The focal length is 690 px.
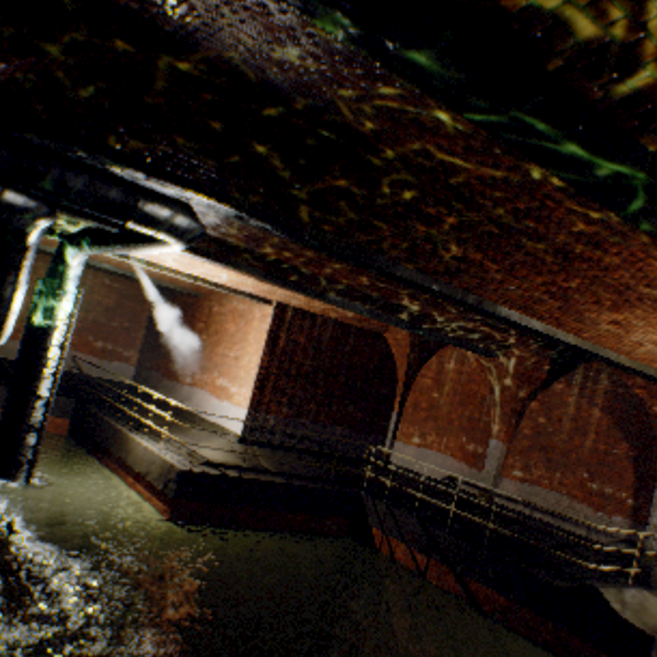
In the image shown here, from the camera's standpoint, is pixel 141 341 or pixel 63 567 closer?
pixel 63 567

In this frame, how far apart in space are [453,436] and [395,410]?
8.76ft

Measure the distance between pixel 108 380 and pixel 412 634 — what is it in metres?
16.1

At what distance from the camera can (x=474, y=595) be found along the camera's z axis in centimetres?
1410

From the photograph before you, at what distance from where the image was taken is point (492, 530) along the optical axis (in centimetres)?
1587

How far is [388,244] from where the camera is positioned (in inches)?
333

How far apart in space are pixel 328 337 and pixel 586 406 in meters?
7.71

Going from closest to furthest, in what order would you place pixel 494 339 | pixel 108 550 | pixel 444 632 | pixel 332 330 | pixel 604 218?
pixel 604 218 < pixel 444 632 < pixel 494 339 < pixel 108 550 < pixel 332 330

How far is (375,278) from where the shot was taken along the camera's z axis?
42.2 feet

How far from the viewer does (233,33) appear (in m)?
4.67

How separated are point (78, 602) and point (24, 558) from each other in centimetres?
412

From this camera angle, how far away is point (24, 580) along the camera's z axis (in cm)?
2018

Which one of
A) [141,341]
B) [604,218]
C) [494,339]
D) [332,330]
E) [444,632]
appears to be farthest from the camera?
[141,341]

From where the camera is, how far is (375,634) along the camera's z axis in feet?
53.9

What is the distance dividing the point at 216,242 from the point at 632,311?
705cm

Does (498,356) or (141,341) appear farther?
(141,341)

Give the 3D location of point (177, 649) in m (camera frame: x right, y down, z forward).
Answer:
(-3.41, 7.44, 16.04)

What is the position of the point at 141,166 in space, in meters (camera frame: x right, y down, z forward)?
(-1.80, -1.57, 7.35)

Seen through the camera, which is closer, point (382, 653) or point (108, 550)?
point (382, 653)

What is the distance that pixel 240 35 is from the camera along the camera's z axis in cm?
466

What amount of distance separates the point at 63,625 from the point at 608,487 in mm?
13552

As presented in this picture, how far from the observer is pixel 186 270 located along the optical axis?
58.6 feet

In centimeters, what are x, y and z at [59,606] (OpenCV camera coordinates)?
(-685, 725, 1853)
